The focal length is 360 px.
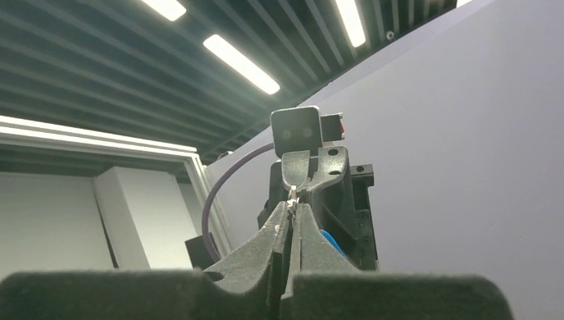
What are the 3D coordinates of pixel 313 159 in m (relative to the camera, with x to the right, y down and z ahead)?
(0.024, 0.000, 0.267)

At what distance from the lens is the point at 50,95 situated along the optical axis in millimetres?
2459

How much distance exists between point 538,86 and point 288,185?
2.263ft

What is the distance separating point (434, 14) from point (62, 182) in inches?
144.43

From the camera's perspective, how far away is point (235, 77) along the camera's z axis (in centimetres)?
306.2

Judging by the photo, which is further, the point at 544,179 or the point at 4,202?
the point at 4,202

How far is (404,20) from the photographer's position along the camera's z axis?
3.116 metres

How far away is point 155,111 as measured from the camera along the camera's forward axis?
10.071 feet

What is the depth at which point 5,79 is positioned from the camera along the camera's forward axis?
220.9cm

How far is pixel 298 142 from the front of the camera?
0.992ft

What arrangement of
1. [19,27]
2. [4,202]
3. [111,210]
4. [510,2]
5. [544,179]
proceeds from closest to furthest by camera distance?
[544,179]
[510,2]
[19,27]
[4,202]
[111,210]

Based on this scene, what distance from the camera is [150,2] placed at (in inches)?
75.66

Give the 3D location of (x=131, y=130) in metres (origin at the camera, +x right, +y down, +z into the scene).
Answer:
(-1.299, -0.259, 3.190)

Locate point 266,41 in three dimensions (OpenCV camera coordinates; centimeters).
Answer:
(-11.1, -90.6, 274.8)

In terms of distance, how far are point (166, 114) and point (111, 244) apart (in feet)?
4.201

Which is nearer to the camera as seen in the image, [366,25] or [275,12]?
[275,12]

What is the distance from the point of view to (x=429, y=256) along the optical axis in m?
0.729

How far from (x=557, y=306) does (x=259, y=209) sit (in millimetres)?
650

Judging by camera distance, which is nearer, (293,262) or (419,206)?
(293,262)

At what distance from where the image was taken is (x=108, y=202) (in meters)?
3.408

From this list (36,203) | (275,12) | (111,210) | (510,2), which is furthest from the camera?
(111,210)

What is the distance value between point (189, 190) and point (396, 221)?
3.752 m

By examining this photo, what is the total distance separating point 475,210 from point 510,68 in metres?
0.302
